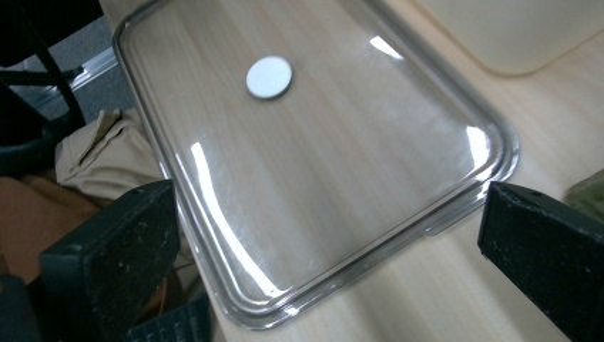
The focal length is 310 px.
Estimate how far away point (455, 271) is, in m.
0.170
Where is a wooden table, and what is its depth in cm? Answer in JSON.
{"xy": [440, 284], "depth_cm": 16.9}
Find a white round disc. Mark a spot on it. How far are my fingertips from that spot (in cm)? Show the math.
Where the fingertips would meet: at (326, 188), depth ~ 11.2 cm
White round disc: at (268, 77), depth ~ 23.1 cm
Ahead = object depth - fingertip depth = 23.1 - 11.2 = 11.9 cm
Right of the fingertips ~ -3.4 cm
Down from the fingertips ~ -7.6 cm
Distance = sqrt(ahead**2 + right**2 + down**2) = sqrt(11.9**2 + (-3.4)**2 + (-7.6)**2) = 14.5 cm
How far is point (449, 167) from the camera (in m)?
0.187
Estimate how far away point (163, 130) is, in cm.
24.6
